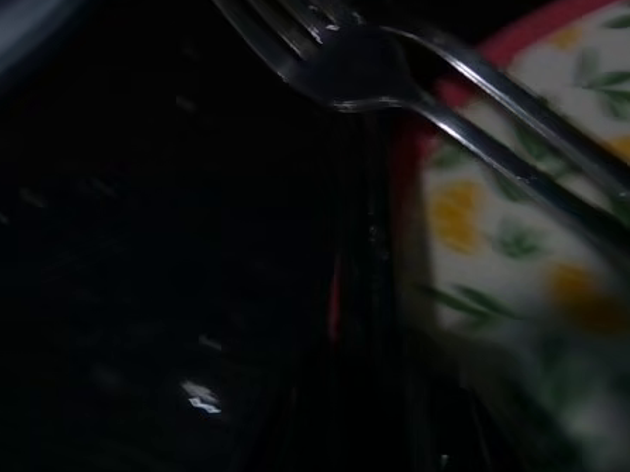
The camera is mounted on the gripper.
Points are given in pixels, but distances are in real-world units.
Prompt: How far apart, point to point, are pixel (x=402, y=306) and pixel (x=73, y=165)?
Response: 12.8 centimeters

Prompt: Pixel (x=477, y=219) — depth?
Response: 12.5 centimeters

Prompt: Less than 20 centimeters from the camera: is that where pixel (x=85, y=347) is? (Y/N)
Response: Y

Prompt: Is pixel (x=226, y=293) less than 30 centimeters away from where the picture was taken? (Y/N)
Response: Y

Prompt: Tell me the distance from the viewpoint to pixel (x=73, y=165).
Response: 19.0 centimeters

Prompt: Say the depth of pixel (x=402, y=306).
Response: 11.5 centimeters

